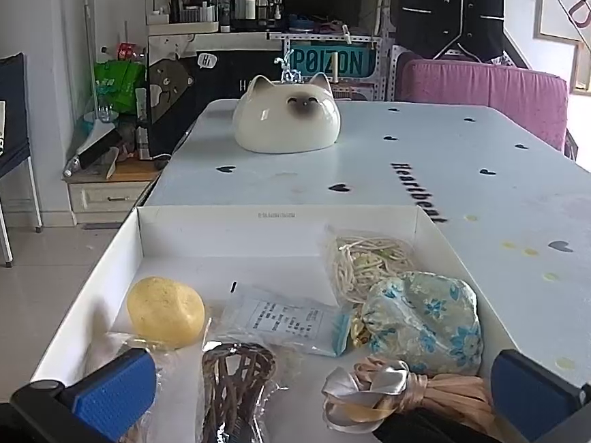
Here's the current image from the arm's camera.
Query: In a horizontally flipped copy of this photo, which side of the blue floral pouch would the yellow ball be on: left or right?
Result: right
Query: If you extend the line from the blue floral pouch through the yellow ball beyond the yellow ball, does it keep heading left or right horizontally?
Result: left
